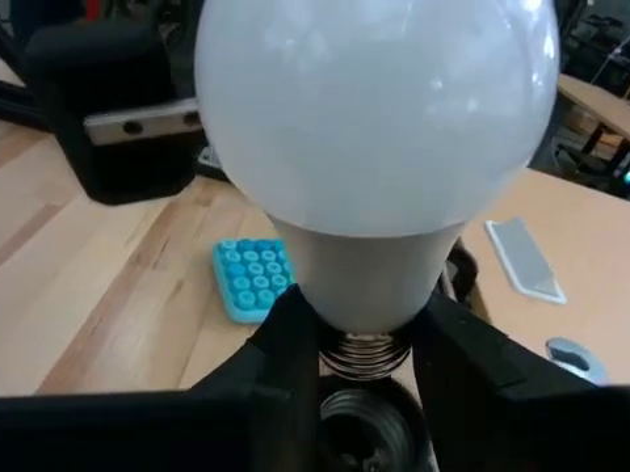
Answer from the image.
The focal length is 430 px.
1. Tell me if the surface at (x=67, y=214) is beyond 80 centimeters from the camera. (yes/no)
no
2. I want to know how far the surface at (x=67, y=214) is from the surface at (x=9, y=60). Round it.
approximately 23 centimeters
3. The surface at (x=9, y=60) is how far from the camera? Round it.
approximately 54 centimeters
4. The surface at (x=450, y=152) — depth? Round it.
approximately 6 centimeters
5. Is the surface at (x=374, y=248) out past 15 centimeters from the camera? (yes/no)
no
